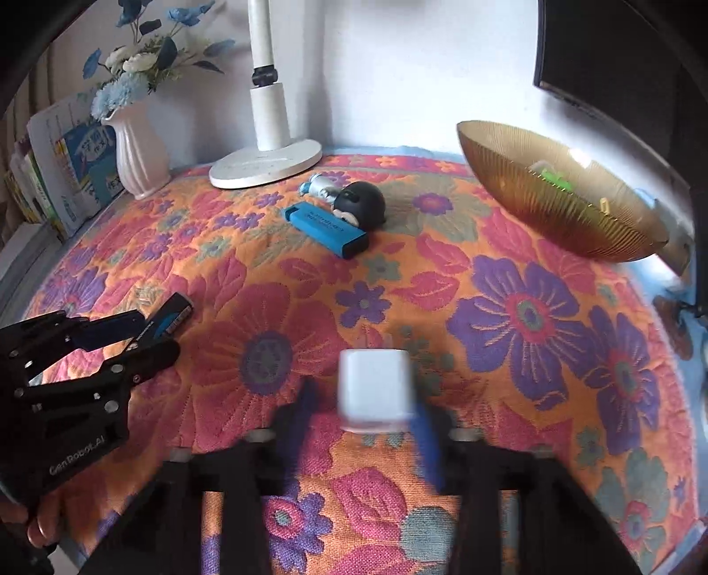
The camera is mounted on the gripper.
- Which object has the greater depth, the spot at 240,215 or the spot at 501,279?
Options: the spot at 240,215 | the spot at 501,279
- the spot at 240,215
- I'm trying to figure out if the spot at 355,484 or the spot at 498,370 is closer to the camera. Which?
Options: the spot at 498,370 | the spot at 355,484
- the spot at 355,484
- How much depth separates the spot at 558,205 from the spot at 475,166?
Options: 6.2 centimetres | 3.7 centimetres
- 6.2 centimetres
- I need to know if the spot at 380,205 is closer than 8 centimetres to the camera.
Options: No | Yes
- No
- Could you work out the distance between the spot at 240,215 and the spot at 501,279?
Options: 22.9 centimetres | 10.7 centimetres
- 22.9 centimetres
